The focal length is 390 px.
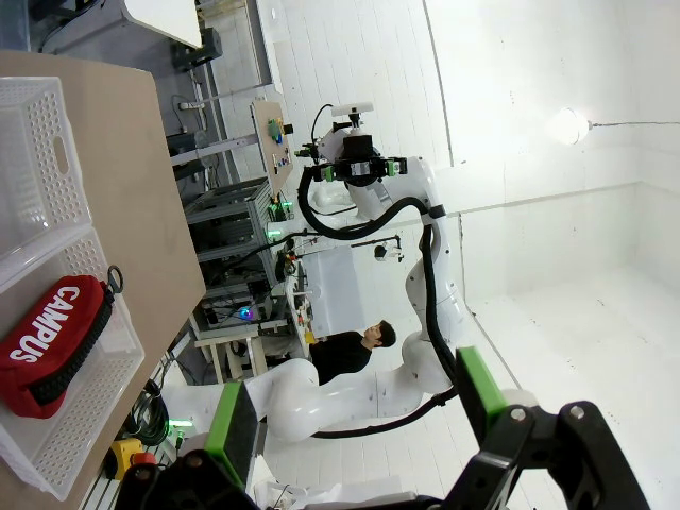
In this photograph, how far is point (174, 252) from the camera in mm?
843

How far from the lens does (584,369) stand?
9.838 feet

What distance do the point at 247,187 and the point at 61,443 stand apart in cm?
260.5

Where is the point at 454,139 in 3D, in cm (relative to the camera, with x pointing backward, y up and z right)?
(-395.4, 132.1, 123.2)

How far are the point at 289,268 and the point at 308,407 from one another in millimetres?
1948

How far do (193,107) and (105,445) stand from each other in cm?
309.1

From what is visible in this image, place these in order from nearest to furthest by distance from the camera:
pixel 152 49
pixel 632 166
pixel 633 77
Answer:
pixel 152 49 < pixel 633 77 < pixel 632 166

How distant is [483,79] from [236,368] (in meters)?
3.783

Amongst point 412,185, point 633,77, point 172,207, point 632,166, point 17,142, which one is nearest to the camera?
point 17,142

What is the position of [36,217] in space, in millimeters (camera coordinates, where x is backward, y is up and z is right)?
(-403, 59, -411)

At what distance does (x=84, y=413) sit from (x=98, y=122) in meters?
0.493

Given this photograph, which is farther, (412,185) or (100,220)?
(412,185)

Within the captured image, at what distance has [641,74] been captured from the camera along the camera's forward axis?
3284 mm

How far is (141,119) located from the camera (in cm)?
74.4

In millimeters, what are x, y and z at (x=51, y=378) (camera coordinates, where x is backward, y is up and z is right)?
(-295, -118, -290)

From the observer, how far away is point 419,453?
2.777 meters

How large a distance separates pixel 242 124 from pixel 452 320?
135.22 inches

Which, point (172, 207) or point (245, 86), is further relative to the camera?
point (245, 86)

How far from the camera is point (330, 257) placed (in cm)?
257.3

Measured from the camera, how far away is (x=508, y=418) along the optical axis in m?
0.094

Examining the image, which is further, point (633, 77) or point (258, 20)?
point (633, 77)

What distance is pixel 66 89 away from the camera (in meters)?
0.470

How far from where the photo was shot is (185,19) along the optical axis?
1040 mm
